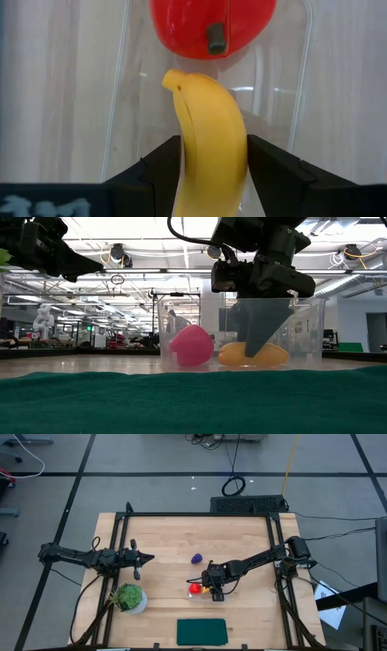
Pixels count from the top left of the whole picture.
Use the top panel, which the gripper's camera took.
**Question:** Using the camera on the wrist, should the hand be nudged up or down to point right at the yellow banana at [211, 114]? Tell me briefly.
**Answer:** Looks like up.

